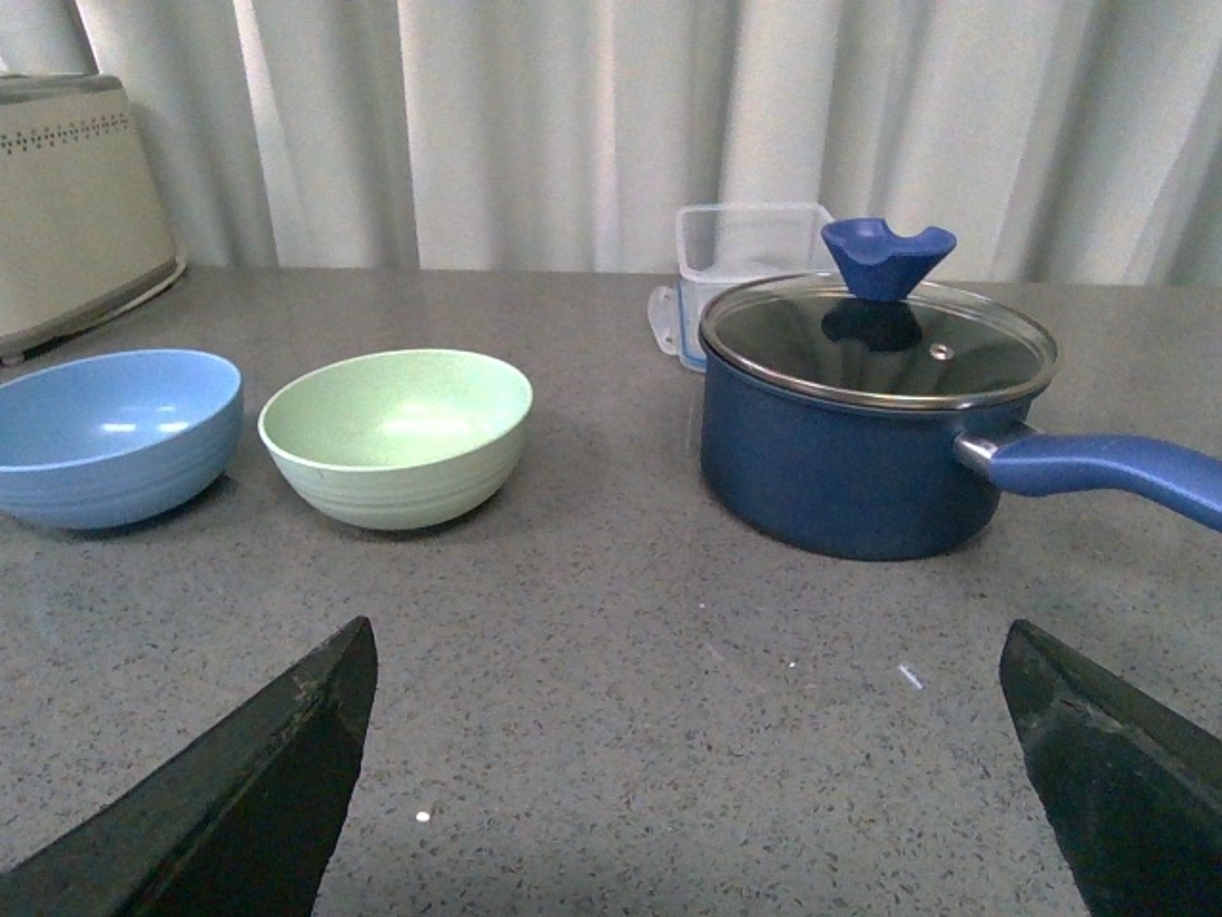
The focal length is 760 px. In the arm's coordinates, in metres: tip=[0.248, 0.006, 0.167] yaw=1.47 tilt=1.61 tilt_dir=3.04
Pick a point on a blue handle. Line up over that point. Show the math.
Blue handle: at (1033, 467)
Where the gripper would land: below the image
Offset right in the image ≈ 0.153 m
Offset up in the image ≈ 0.182 m
Image right, in the arm's axes = (cos(yaw), sin(yaw)) = (cos(1.47), sin(1.47)) = (0.101, 0.995)
Image up, in the arm's axes = (-sin(yaw), cos(yaw)) = (-0.995, 0.101)
Move = offset right × image right + offset up × image up = 0.153 × (0.101, 0.995) + 0.182 × (-0.995, 0.101) = (-0.166, 0.171) m
Goal = tip + move = (0.248, 0.006) + (-0.166, 0.171) = (0.082, 0.177) m
Length of the move = √((-0.166)² + 0.171²) = 0.238 m
Lined up before the move (within 0.02 m)? 0.238 ≥ 0.02, so no
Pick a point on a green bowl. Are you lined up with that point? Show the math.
Green bowl: at (401, 438)
Where the gripper would land: below the image
Offset right in the image ≈ -0.134 m
Offset up in the image ≈ 0.316 m
Image right, in the arm's axes = (cos(yaw), sin(yaw)) = (cos(1.47), sin(1.47)) = (0.101, 0.995)
Image up, in the arm's axes = (-sin(yaw), cos(yaw)) = (-0.995, 0.101)
Move = offset right × image right + offset up × image up = -0.134 × (0.101, 0.995) + 0.316 × (-0.995, 0.101) = (-0.328, -0.101) m
Goal = tip + move = (0.248, 0.006) + (-0.328, -0.101) = (-0.080, -0.095) m
Length of the move = √((-0.328)² + (-0.101)²) = 0.343 m
Lined up (within 0.02 m)? 0.343 ≥ 0.02, so no
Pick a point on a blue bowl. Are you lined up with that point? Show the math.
Blue bowl: at (138, 457)
Where the gripper would land: below the image
Offset right in the image ≈ -0.229 m
Offset up in the image ≈ 0.229 m
Image right, in the arm's axes = (cos(yaw), sin(yaw)) = (cos(1.47), sin(1.47)) = (0.101, 0.995)
Image up, in the arm's axes = (-sin(yaw), cos(yaw)) = (-0.995, 0.101)
Move = offset right × image right + offset up × image up = -0.229 × (0.101, 0.995) + 0.229 × (-0.995, 0.101) = (-0.251, -0.205) m
Goal = tip + move = (0.248, 0.006) + (-0.251, -0.205) = (-0.003, -0.199) m
Length of the move = √((-0.251)² + (-0.205)²) = 0.324 m
Lined up (within 0.02 m)? 0.324 ≥ 0.02, so no
